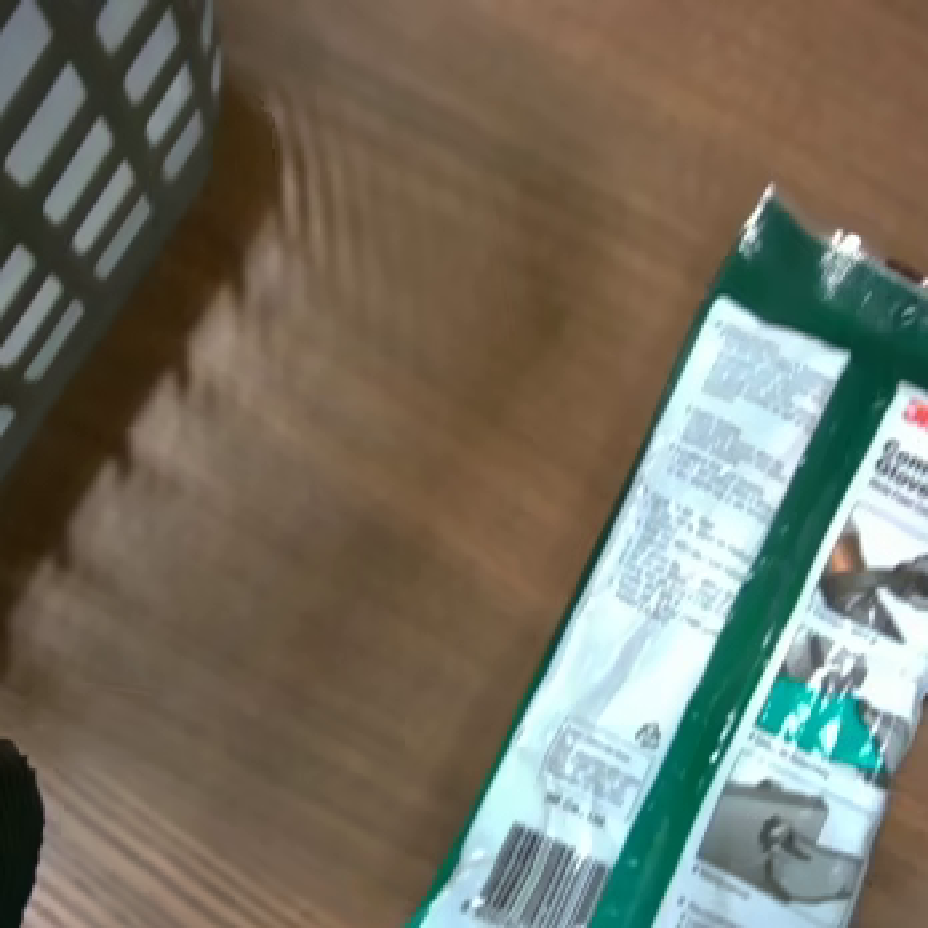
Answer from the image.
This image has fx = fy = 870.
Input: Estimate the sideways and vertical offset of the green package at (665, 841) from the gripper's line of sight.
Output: 0.056 metres to the right and 0.155 metres down.
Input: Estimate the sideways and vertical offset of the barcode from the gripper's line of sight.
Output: 0.015 metres to the right and 0.163 metres down.
